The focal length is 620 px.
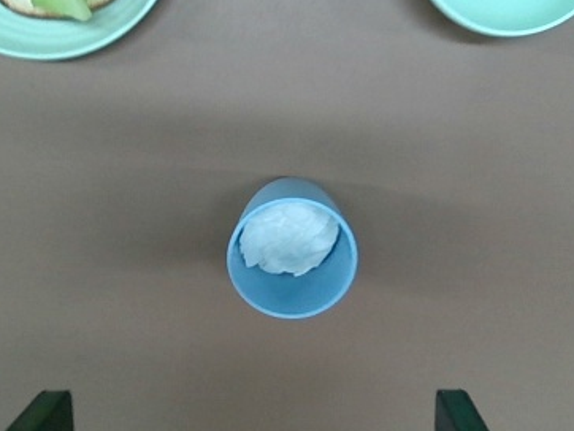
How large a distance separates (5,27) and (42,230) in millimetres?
154

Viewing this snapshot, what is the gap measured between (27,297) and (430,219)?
0.33 meters

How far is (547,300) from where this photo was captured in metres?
0.50

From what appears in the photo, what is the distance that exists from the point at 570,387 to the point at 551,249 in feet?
0.42

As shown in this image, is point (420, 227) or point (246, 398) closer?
point (420, 227)

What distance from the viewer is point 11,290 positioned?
1.620 ft

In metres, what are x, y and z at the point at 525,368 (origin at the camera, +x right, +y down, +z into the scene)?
(0.200, 0.127, 0.520)

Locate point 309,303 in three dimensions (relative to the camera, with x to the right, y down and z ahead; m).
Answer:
(0.015, 0.057, 0.409)

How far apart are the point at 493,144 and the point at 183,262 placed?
0.843 feet

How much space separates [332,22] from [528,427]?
37.9cm

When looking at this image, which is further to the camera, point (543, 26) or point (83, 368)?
point (83, 368)

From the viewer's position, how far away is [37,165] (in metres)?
0.46

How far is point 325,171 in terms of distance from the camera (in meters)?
0.47

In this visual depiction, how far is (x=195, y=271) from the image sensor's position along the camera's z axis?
49.1 centimetres

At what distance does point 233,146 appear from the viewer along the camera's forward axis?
1.514 feet

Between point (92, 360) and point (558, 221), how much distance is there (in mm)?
391

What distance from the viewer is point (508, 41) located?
1.443 ft

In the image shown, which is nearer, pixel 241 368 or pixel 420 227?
pixel 420 227

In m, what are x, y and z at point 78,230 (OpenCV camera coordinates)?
(-0.162, 0.011, 0.480)

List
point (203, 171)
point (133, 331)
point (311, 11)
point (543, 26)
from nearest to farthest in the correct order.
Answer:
point (543, 26)
point (311, 11)
point (203, 171)
point (133, 331)

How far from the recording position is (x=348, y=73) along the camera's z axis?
1.463 ft

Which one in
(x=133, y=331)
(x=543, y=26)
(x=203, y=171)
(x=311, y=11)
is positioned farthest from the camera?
(x=133, y=331)

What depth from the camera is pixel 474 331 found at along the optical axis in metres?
0.51
